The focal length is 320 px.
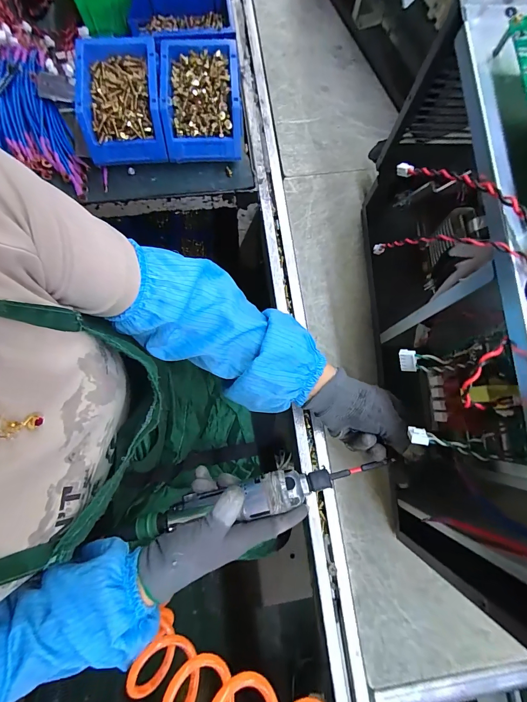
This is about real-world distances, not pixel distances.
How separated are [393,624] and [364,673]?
64mm

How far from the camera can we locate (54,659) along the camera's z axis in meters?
0.274

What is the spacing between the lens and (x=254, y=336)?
33.5 cm

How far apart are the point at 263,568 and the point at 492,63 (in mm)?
1131

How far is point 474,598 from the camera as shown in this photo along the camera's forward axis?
10.40 inches

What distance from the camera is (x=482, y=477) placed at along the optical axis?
341 mm

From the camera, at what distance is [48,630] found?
11.06 inches

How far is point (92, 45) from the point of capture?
43.8 cm

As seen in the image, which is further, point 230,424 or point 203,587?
point 203,587

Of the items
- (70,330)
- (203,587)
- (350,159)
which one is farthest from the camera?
(203,587)

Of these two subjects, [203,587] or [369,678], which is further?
[203,587]

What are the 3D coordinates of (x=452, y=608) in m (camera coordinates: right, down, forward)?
(0.234, 0.319, 0.394)

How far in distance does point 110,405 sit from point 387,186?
0.453 m

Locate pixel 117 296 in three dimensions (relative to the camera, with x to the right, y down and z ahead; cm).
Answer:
(-11.9, -4.5, 26.1)

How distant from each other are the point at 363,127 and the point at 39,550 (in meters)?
0.676

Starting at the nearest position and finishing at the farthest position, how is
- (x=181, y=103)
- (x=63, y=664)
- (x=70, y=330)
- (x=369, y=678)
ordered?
(x=70, y=330), (x=63, y=664), (x=369, y=678), (x=181, y=103)

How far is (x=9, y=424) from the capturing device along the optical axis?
7.76 inches

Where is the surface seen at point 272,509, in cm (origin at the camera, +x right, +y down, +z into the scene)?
(0.9, 16.6, 33.2)

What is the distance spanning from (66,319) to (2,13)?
61.8 cm

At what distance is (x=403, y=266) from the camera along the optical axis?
514mm

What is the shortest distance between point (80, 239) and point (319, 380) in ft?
0.834

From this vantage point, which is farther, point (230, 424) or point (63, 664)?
point (230, 424)

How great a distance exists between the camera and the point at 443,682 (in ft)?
1.285
